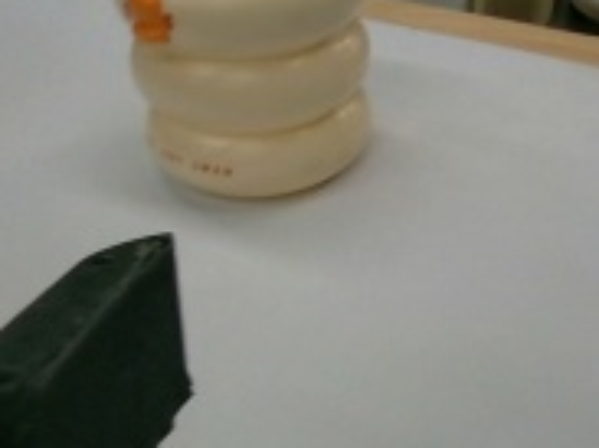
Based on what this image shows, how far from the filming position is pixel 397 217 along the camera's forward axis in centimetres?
29.9

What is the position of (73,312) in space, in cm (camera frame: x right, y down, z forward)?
(-2.4, 1.0, 8.1)

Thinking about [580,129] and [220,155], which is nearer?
[220,155]

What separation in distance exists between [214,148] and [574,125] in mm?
181

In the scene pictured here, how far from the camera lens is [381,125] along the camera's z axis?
36.1 centimetres

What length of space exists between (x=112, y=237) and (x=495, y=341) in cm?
16.2

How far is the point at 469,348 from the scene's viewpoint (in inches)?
9.26

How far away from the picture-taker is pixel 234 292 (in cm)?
27.0

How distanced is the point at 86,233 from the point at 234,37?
0.105 m

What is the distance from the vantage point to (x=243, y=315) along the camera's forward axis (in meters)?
0.259

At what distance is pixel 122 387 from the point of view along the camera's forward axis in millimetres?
84

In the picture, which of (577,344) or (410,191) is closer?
(577,344)

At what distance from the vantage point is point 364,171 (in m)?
0.329

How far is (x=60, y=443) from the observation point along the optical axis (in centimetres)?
7.3

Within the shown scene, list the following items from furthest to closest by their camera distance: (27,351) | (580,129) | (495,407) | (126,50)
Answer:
1. (126,50)
2. (580,129)
3. (495,407)
4. (27,351)

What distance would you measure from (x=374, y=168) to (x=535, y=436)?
158mm

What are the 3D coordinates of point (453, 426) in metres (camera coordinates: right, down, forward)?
(0.047, 0.061, 0.210)

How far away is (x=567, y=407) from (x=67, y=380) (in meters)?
0.178

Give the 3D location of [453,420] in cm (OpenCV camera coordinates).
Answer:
(4.7, 6.0, 21.3)

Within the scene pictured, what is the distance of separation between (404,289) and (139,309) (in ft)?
0.603

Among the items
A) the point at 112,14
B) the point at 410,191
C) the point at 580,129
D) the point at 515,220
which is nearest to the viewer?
the point at 515,220

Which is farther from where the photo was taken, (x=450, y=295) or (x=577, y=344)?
(x=450, y=295)

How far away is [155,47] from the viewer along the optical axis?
282 mm
